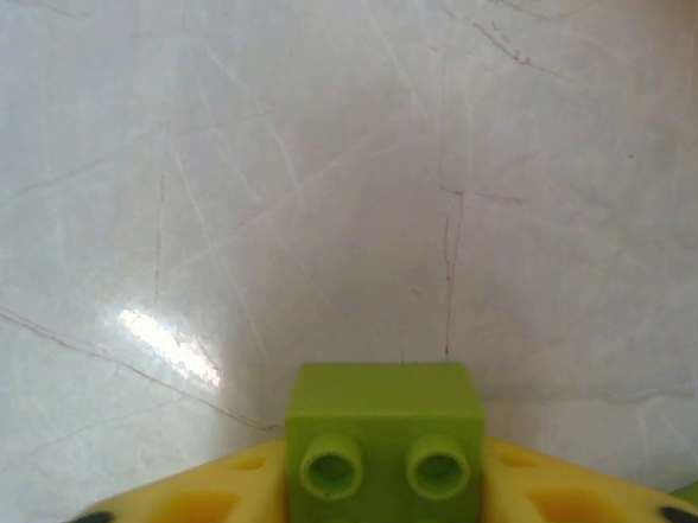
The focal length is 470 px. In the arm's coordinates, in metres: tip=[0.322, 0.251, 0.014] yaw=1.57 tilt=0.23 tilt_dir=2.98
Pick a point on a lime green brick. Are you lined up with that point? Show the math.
Lime green brick: at (385, 455)
Spot straight below the gripper: (381, 462)
Offset right in the picture ≈ 0.000 m
Offset up in the picture ≈ 0.013 m
Picture right, in the arm's axes = (cos(yaw), sin(yaw)) = (cos(1.57), sin(1.57)) = (0.001, 1.000)
Picture up, in the arm's axes = (-sin(yaw), cos(yaw)) = (-1.000, 0.001)
Move = offset right × picture right + offset up × picture up = 0.000 × (0.001, 1.000) + 0.013 × (-1.000, 0.001) = (-0.013, 0.000) m
New position = tip + move = (0.322, 0.251) + (-0.013, 0.000) = (0.309, 0.251) m
Distance to move = √((-0.013)² + 0.000²) = 0.013 m
Lined up (within 0.02 m)? 0.013 < 0.02, so yes
